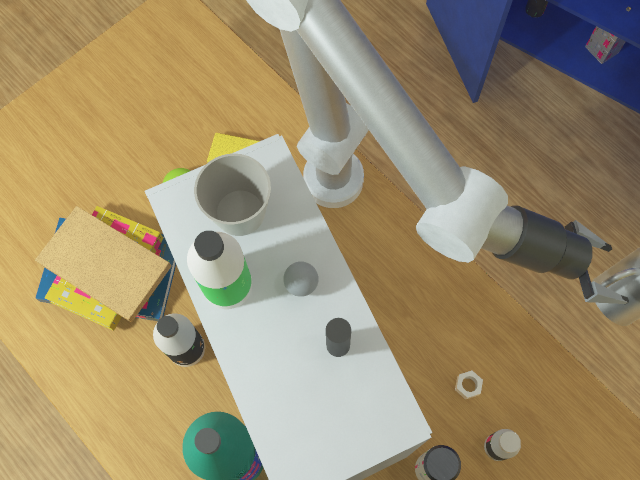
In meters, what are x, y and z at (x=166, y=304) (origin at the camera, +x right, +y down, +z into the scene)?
(-0.258, 0.109, 1.329)

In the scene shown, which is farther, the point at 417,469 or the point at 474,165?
the point at 474,165

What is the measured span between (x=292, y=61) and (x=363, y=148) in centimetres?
107.6

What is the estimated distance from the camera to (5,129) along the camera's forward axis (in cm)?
144.4

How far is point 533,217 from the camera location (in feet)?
3.208

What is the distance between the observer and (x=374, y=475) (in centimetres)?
123.2

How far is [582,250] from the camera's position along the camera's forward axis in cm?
100.9

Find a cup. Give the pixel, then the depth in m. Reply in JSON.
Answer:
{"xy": [233, 193], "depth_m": 1.017}

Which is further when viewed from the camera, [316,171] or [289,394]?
[316,171]

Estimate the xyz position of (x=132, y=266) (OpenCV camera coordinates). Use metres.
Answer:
(-0.303, 0.043, 1.275)

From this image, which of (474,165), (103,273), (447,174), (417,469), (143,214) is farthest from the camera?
(474,165)

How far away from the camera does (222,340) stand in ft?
3.143

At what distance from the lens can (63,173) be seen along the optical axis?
1.412 m

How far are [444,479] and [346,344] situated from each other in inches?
13.00

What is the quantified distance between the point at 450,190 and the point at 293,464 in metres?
0.367

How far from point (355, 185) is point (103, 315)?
471 mm

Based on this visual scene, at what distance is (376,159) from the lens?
207.9 cm

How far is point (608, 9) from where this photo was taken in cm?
192.9
